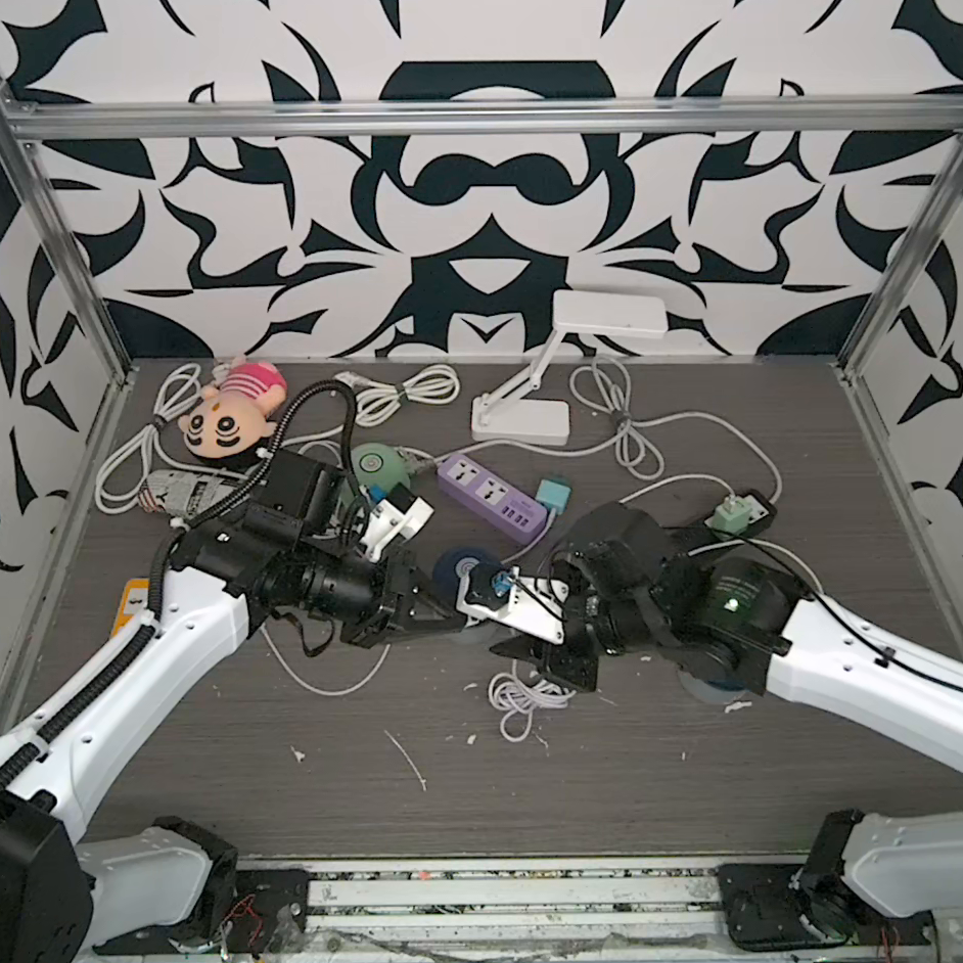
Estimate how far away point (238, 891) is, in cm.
75.5
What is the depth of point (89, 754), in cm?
43.9
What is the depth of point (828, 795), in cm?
81.4
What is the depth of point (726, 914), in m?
0.749
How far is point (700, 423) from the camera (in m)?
1.109
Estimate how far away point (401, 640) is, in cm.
68.6
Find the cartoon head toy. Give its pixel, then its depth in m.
(240, 401), 1.068 m
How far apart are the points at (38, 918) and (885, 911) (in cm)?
61.8
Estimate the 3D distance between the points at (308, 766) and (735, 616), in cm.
52.8
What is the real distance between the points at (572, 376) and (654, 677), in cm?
47.3
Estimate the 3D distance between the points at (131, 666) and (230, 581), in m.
0.087
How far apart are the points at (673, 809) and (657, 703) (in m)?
0.111
